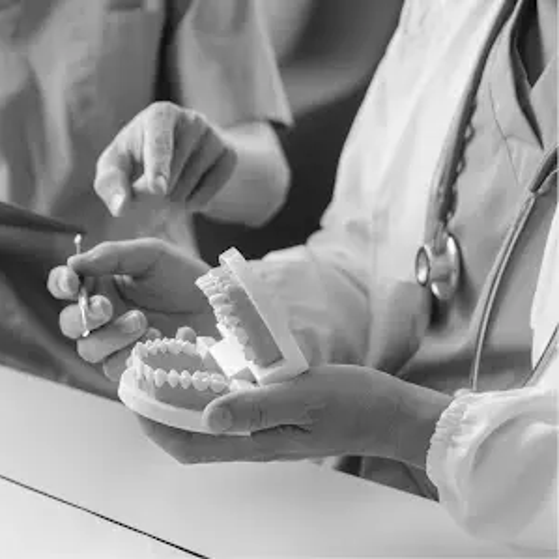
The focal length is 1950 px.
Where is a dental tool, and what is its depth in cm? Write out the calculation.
Pixel: (83, 292)
Edge pixels: (77, 234), (85, 337)
Size in pixels = sqrt((85 - 77)^2 + (337 - 234)^2) = 103 px
Actual size ≈ 6.6 cm
Distance = focal length * actual size / size in pixels = 1950 * 6.6 / 103 = 125.0 cm
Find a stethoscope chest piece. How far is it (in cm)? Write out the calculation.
Pixel: (440, 266)
Edge pixels: (438, 300), (440, 234)
Size in pixels = sqrt((440 - 438)^2 + (300 - 234)^2) = 66 px
Actual size ≈ 4.3 cm
Distance = focal length * actual size / size in pixels = 1950 * 4.3 / 66 = 127.0 cm
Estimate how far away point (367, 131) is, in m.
1.444
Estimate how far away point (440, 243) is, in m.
1.286
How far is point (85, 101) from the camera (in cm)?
151.0
